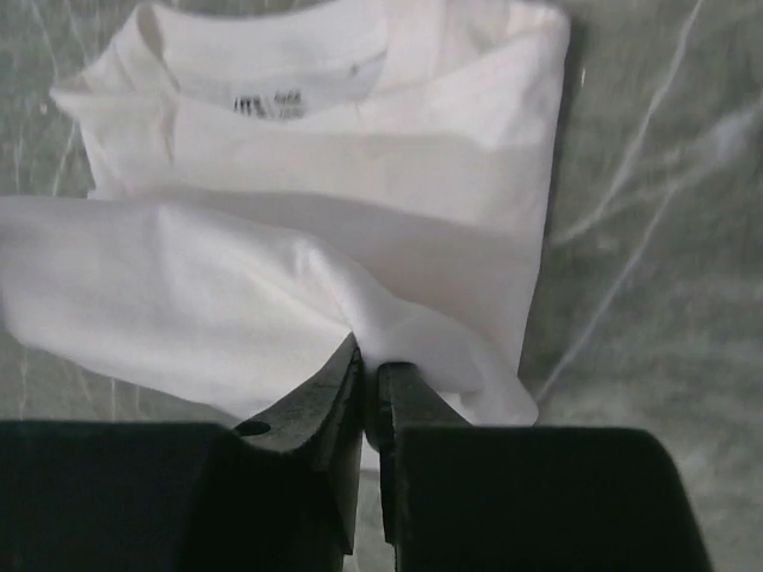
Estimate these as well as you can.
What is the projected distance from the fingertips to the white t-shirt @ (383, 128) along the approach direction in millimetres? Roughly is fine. 114 mm.
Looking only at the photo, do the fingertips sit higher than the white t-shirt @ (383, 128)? No.
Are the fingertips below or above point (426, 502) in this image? Above.
